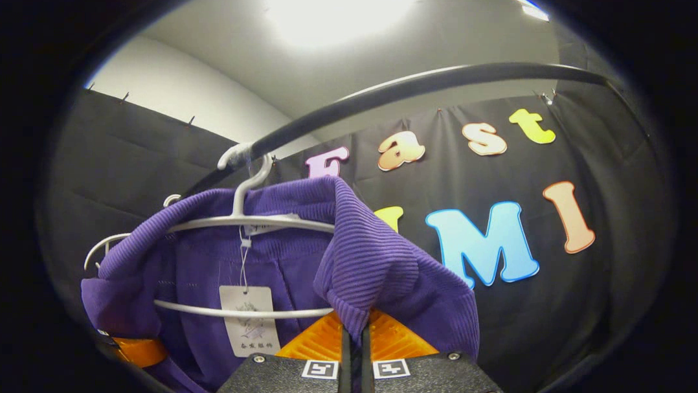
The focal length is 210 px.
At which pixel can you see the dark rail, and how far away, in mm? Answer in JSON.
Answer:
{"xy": [406, 90], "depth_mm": 133}

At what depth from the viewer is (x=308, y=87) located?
2255 mm

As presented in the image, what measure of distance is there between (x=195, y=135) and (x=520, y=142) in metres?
1.73

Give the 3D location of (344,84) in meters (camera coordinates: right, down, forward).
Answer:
(-0.071, -1.558, 2.196)

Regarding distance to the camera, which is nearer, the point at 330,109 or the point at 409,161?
the point at 330,109

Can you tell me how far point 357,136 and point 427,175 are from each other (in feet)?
1.75

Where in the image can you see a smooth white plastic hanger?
[250,220]

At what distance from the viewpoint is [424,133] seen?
0.91 m

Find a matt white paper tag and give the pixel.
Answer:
(249,320)

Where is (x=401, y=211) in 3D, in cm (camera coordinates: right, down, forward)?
(19.1, 6.0, 73.1)

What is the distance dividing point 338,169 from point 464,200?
629mm

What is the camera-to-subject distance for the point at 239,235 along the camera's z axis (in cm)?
16.6

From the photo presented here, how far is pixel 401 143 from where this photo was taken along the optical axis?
0.94 metres

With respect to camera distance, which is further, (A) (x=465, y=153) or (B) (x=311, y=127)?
(A) (x=465, y=153)

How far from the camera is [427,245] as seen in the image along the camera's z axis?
0.61 meters

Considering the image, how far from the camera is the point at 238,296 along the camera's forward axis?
0.14 meters

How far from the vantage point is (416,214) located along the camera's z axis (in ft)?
2.27

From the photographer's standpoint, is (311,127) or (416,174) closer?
(311,127)

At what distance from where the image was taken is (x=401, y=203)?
0.75m

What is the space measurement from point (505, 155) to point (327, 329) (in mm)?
872
